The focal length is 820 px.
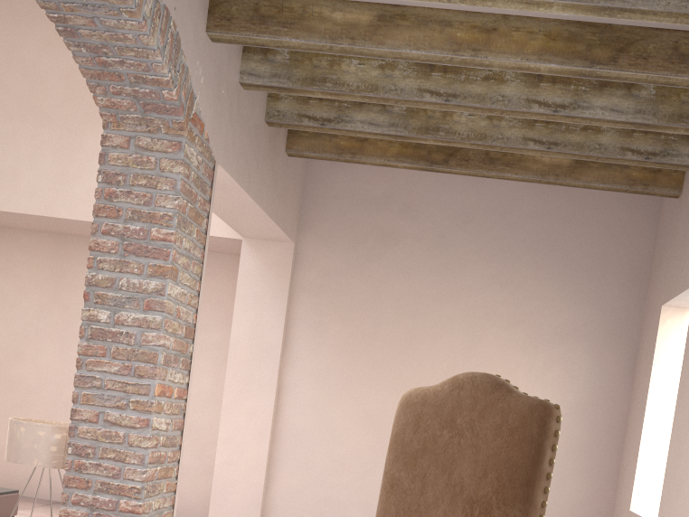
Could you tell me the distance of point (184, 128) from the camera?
3.97 metres

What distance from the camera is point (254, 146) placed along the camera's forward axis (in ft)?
16.4

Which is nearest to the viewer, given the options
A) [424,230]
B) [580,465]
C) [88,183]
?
[580,465]

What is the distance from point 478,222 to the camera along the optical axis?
606 cm

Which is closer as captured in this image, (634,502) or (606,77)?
(606,77)

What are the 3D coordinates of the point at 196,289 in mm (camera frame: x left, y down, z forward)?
(736, 161, 4226)

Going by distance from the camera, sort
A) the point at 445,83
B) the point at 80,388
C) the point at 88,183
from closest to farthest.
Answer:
the point at 80,388 → the point at 445,83 → the point at 88,183

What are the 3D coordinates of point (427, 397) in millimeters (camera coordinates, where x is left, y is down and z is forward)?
(-209, 344, 2065)

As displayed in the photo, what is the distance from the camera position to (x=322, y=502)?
582 cm

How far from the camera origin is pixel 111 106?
13.0ft

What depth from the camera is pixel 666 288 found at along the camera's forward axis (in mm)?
5146

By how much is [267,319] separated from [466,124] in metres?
2.04

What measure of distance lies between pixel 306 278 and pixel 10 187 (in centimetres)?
238

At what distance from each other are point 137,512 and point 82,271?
3857 millimetres

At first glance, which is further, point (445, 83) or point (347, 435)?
point (347, 435)

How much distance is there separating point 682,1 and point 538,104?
1.16 meters

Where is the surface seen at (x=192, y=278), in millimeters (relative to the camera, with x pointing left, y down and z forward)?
(741, 106, 4144)

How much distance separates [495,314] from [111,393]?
3019mm

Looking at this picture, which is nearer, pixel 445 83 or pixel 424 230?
pixel 445 83

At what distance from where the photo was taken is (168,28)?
3734mm

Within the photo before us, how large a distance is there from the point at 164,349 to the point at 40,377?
12.1 feet

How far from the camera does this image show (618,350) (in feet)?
18.8

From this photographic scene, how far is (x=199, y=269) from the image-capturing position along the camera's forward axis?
4.24m
